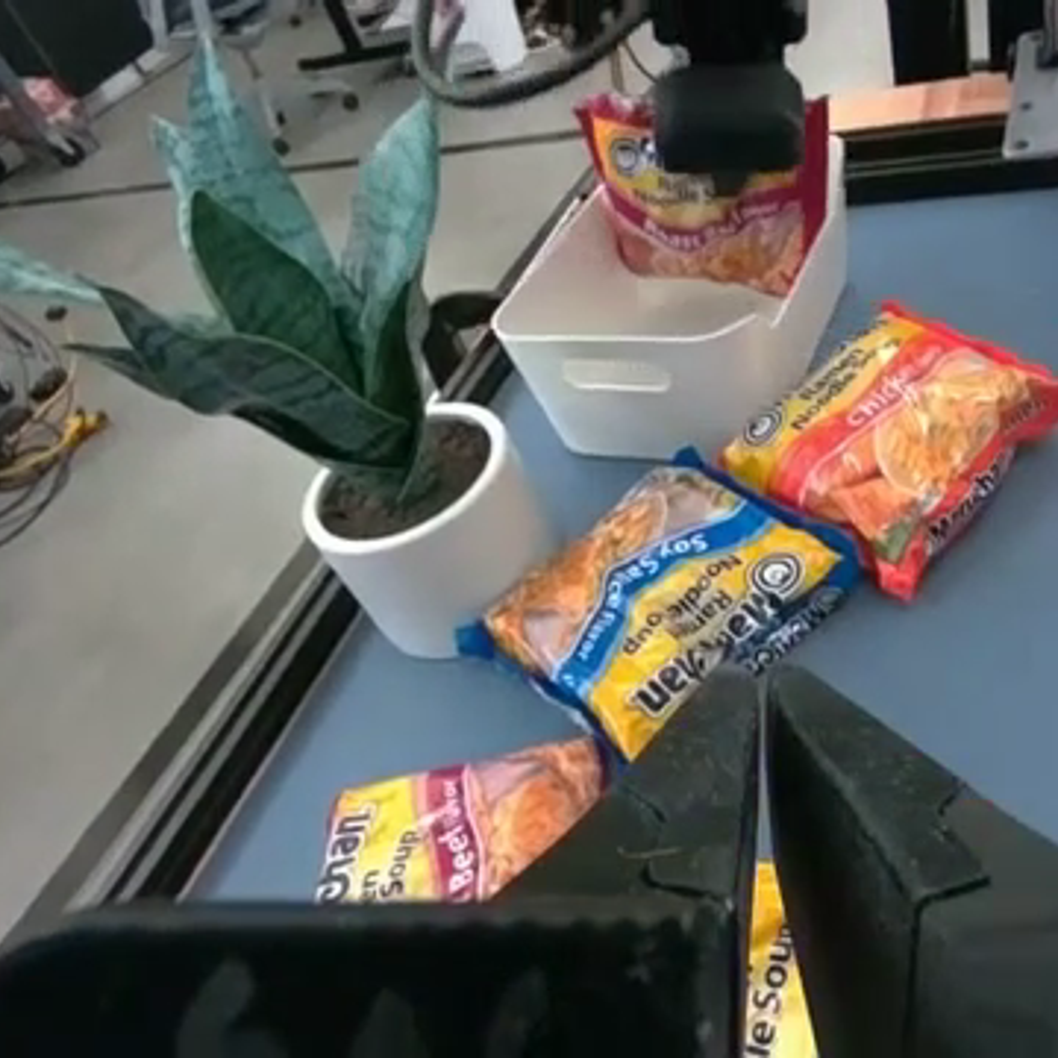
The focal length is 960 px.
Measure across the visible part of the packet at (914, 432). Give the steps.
Actual span: about 9.6 cm
Edges: (829, 359), (988, 495)
Span in the image = sqrt((988 - 829)^2 + (495 - 359)^2) = 209 px
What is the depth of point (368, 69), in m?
4.157
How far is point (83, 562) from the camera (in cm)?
208.7
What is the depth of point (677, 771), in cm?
7.7
